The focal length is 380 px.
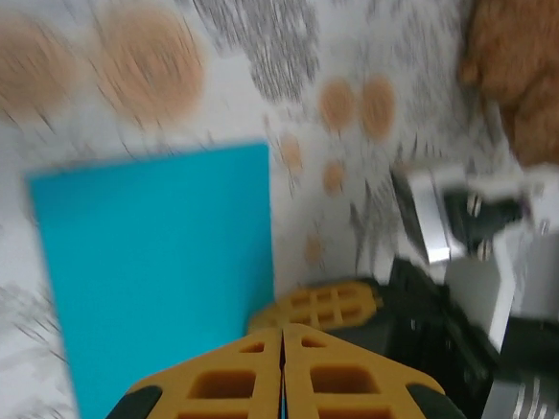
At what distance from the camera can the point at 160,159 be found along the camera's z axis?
0.14 m

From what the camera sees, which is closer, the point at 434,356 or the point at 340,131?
the point at 434,356

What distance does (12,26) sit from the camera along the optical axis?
10.4 cm

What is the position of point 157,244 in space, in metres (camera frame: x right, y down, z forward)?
(-0.047, 0.013, 0.147)

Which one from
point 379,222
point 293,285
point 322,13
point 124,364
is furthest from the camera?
point 379,222

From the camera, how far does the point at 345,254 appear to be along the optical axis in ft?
0.78

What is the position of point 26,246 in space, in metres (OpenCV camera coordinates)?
(-0.079, 0.012, 0.116)

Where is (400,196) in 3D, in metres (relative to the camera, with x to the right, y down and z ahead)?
(0.054, -0.006, 0.171)

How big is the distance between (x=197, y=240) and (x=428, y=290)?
113 millimetres

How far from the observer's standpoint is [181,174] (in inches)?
5.84

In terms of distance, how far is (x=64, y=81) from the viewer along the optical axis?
0.12m

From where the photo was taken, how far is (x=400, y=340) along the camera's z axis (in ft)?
0.53

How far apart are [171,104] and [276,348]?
0.10 m

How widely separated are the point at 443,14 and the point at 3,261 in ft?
0.99

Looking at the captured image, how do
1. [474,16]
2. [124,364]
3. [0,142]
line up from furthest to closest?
[474,16] > [124,364] > [0,142]

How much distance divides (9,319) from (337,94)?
0.17 meters

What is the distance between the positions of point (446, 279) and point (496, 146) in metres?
0.27

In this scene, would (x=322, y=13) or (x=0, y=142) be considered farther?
(x=322, y=13)

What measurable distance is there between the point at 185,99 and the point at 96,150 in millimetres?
39

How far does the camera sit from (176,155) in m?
0.15

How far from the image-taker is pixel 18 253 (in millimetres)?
115

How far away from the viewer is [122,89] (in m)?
0.13

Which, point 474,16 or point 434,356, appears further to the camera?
point 474,16
